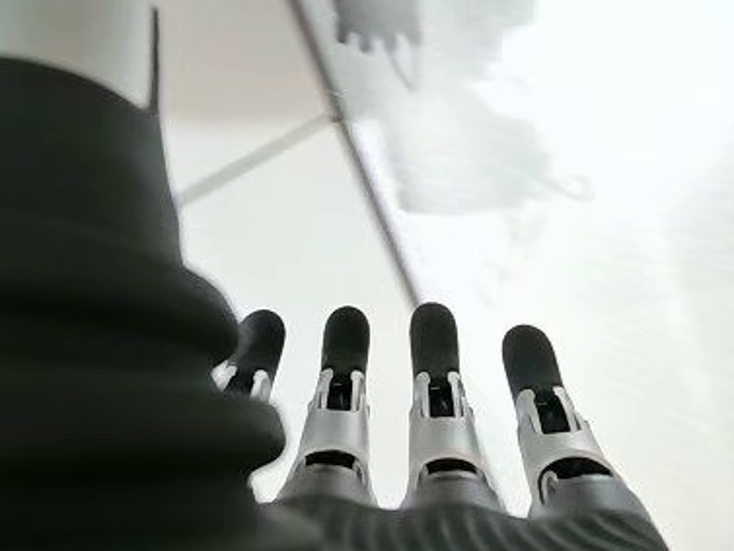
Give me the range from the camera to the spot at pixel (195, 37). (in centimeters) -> 36.7 cm
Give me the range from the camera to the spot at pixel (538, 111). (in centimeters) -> 55.9 cm
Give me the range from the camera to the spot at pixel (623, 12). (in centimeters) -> 51.7 cm
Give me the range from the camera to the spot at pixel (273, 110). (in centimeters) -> 44.4 cm
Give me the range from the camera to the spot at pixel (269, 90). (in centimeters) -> 44.8 cm
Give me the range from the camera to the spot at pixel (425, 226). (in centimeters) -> 61.8 cm
